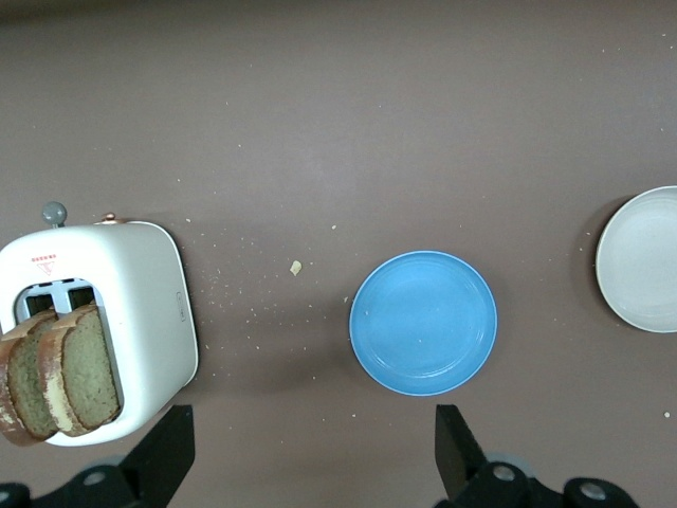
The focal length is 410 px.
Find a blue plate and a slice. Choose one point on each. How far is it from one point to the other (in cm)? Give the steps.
Blue plate: at (424, 318), depth ~ 56.6 cm
Slice: at (74, 360), depth ~ 35.4 cm
Offset across the image ~ 34.7 cm
Depth offset = 56.6 - 35.4 = 21.2 cm
Distance = sqrt(offset across the image**2 + depth offset**2) = sqrt(34.7**2 + 21.2**2) = 40.7 cm
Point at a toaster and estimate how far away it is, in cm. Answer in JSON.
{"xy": [119, 264], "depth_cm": 40.5}
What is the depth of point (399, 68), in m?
0.538
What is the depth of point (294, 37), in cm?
53.2
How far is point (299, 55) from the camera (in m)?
0.534
